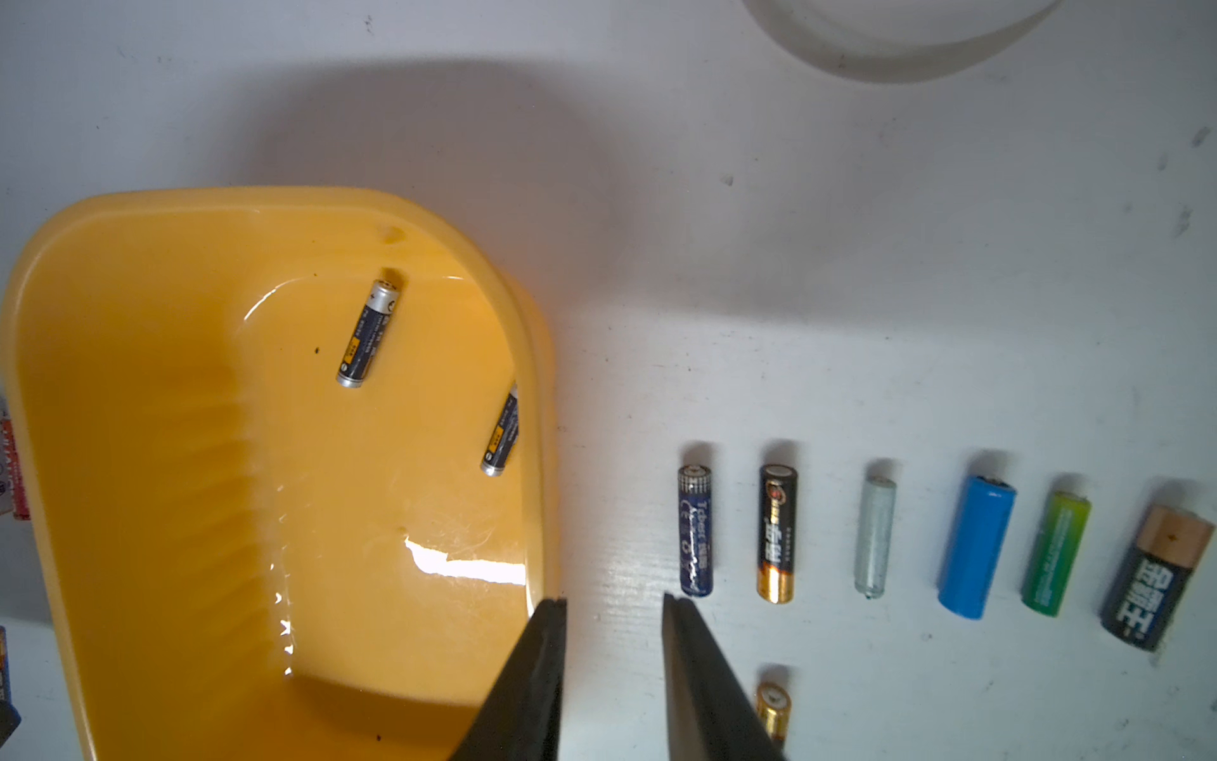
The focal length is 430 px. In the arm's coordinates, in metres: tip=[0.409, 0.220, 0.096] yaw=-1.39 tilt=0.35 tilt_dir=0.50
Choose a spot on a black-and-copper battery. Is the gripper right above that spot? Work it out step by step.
Black-and-copper battery: pixel (382, 299)
Spot straight below the gripper: (633, 480)
Error right in the picture ≈ -0.098 m
Error up in the picture ≈ 0.069 m
Picture right, in the arm's axes = (cos(yaw), sin(yaw)) = (cos(-1.39), sin(-1.39)) = (0.180, -0.984)
Picture up, in the arm's axes = (-sin(yaw), cos(yaw)) = (0.984, 0.180)
Move = error right × picture right + error up × picture up = -0.098 × (0.180, -0.984) + 0.069 × (0.984, 0.180) = (0.050, 0.109) m
Goal = tip + move = (0.409, 0.220) + (0.050, 0.109) = (0.459, 0.329) m
Distance to move = √(0.050² + 0.109²) = 0.120 m
Lined up (within 0.02 m)? 0.120 ≥ 0.02, so no
